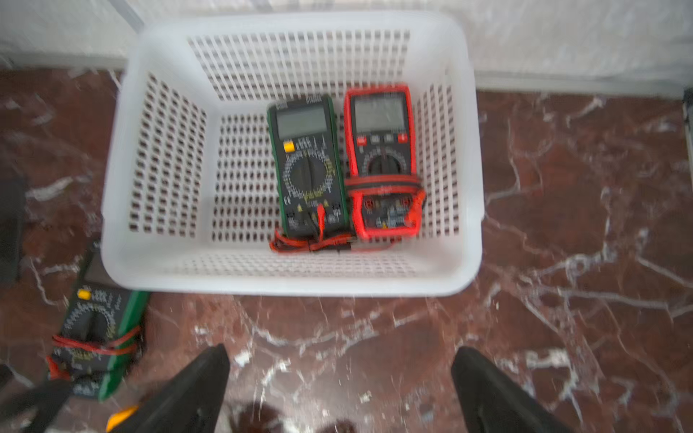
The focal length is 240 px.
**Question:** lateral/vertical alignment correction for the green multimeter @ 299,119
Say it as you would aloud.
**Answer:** left: fifty-three millimetres / up: fifty-three millimetres

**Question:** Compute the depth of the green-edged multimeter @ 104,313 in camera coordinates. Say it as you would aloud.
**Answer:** two hundred ninety-four millimetres

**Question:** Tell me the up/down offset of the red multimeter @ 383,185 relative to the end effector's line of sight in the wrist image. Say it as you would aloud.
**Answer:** up: one millimetre

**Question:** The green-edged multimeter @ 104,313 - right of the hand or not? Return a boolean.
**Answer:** false

